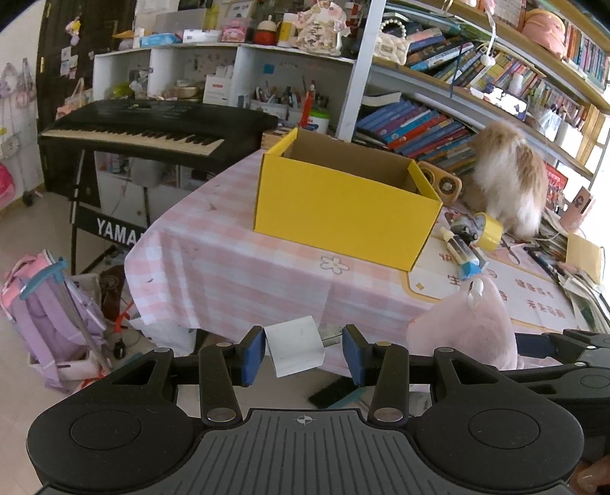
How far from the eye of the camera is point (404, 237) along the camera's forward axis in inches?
14.44

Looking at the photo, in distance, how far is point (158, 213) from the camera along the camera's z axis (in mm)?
1189

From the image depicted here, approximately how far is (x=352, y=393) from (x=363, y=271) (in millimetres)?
789

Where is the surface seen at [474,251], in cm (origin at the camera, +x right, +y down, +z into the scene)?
(30.7, -2.1, 45.6)

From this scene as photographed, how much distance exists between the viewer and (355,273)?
14.63 inches

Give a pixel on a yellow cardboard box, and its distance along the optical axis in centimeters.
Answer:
[343, 213], 36.1 centimeters

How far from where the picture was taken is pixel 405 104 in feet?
2.507

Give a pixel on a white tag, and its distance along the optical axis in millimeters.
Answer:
(296, 344), 135 millimeters

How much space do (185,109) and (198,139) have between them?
0.772ft

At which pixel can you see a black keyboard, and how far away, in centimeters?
[151,130], 68.6 centimeters

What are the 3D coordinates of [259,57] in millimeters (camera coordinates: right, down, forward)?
(-178, -784, 867)

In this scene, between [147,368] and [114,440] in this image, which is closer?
[114,440]

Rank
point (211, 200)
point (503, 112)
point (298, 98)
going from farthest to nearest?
point (298, 98) > point (503, 112) > point (211, 200)

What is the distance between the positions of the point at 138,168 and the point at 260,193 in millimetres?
989

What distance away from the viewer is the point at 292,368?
134 millimetres

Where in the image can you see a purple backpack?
(50, 319)

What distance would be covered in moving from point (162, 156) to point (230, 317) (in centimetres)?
45.8

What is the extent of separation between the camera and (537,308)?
1.331 feet

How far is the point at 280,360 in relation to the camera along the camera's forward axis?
0.427 feet

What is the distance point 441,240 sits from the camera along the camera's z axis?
51.3 cm

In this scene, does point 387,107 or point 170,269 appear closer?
point 170,269
